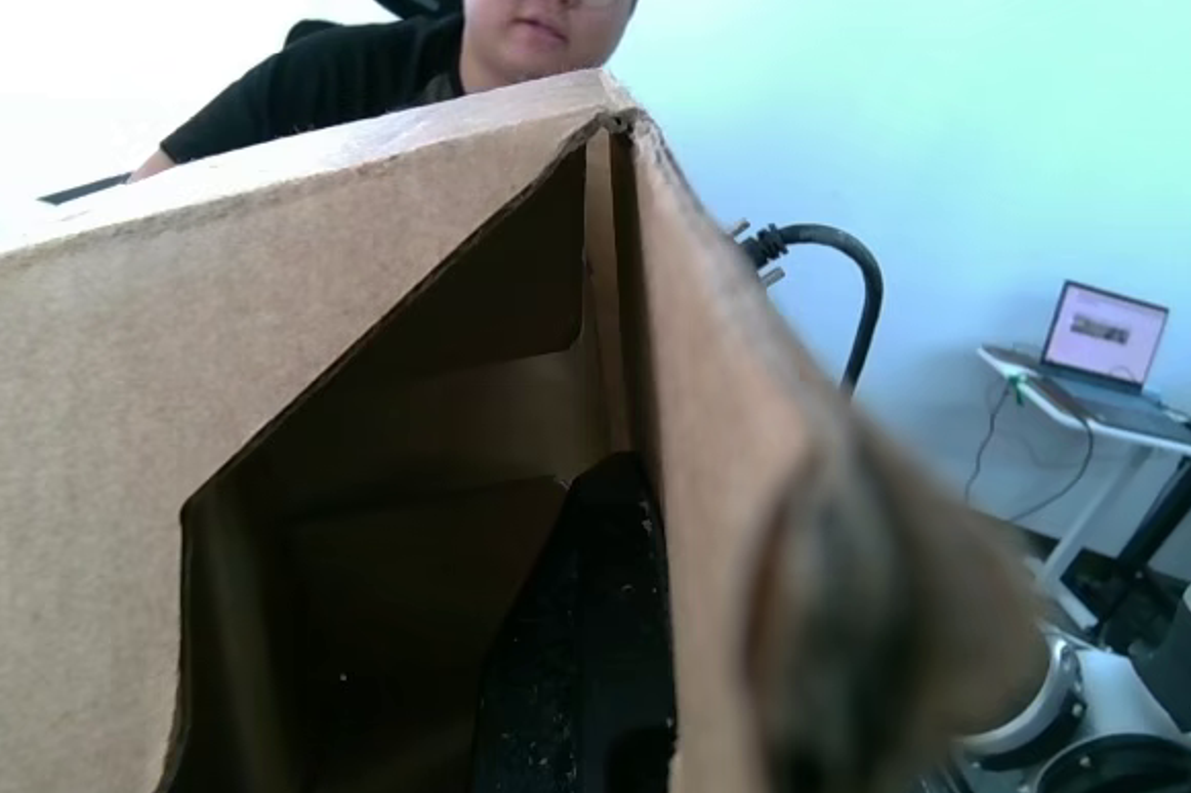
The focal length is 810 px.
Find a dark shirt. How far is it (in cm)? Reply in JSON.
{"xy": [367, 70], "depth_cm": 91.4}
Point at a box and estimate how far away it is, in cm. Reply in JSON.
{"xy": [257, 429], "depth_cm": 5.5}
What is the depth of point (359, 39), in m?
0.917
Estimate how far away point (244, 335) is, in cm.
5.5
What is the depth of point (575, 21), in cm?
85.6
